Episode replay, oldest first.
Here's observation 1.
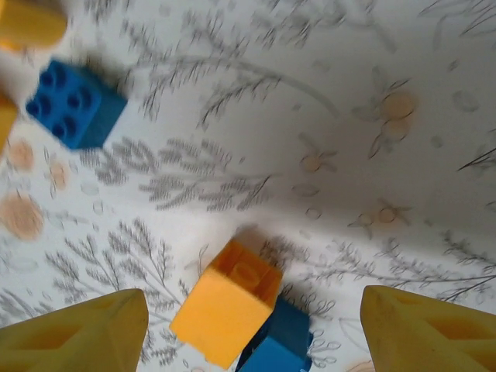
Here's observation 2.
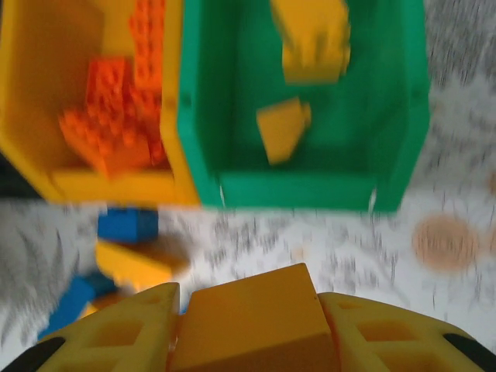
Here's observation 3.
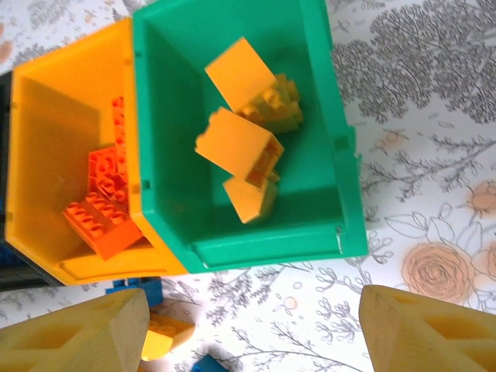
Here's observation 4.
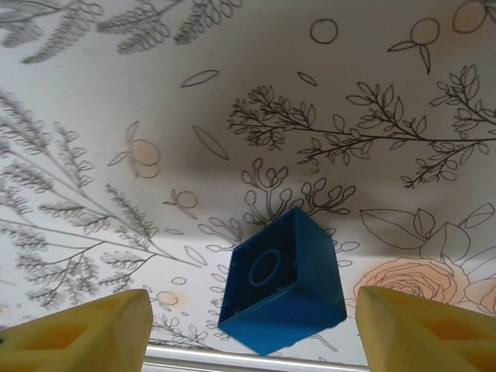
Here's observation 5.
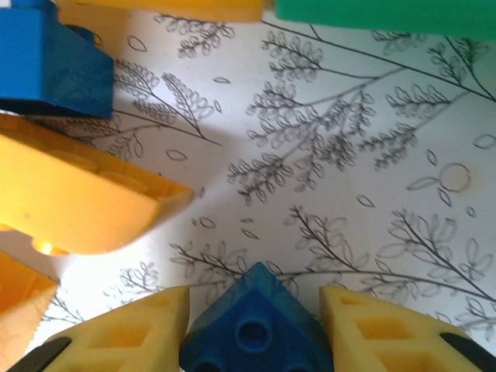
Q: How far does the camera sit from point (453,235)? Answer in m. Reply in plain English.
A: That's 0.093 m.
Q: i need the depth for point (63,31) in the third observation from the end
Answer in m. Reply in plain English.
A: Its depth is about 0.353 m.
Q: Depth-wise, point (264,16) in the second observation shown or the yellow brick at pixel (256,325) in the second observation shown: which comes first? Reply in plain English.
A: Pretty sure it's the yellow brick at pixel (256,325) in the second observation shown.
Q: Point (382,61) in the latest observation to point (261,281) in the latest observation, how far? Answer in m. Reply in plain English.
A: Best guess: 0.074 m.
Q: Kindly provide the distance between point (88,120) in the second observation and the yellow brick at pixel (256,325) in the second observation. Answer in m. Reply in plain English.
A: Estimated: 0.195 m.
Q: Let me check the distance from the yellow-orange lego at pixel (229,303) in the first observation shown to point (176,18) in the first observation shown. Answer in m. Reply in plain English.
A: It's about 0.128 m.
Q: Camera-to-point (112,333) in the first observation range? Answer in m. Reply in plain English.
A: 0.073 m, roughly.
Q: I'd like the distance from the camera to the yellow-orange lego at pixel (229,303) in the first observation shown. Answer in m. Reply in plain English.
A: 0.122 m, roughly.
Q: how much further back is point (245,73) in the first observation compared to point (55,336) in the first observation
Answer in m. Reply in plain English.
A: Looks like 0.064 m.
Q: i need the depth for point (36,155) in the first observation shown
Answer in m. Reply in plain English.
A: 0.171 m from the camera.
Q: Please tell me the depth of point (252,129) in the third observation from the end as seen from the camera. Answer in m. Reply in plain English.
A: Estimated at 0.174 m.
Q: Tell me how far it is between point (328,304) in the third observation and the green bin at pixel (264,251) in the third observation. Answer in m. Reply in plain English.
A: Estimated: 0.064 m.
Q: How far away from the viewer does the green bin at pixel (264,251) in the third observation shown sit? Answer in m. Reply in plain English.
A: 0.190 m, roughly.
